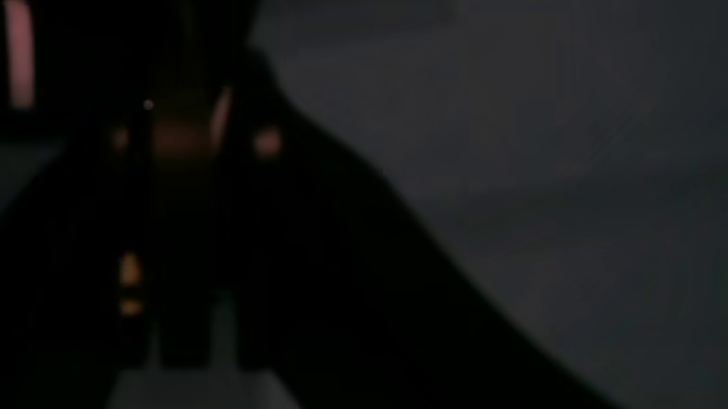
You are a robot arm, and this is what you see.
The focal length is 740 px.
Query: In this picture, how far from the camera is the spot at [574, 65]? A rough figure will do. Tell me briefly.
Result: 151 millimeters from the camera.
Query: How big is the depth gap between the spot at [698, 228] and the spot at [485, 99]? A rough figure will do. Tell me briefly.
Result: By about 26 millimeters.
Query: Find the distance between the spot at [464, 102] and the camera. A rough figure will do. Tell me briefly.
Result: It's 141 millimeters away.
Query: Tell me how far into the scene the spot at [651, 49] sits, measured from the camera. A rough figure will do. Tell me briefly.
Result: 159 millimeters or so.
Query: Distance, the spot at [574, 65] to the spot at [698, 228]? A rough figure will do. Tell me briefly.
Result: About 45 millimeters, straight-line.
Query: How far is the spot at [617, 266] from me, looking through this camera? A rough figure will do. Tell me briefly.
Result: The camera is 160 millimeters from the spot at [617, 266].
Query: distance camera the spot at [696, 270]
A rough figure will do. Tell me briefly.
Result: About 170 millimeters.
